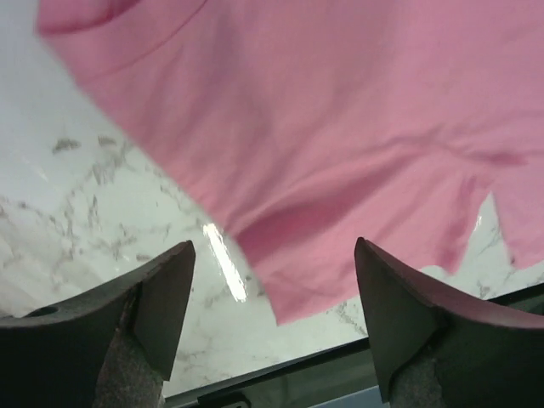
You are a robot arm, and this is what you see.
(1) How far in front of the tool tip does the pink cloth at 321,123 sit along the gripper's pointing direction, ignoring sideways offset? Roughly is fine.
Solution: 8 centimeters
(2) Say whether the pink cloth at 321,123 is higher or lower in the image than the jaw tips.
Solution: higher
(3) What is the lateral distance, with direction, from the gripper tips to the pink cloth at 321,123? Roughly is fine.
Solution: 3 centimeters to the right
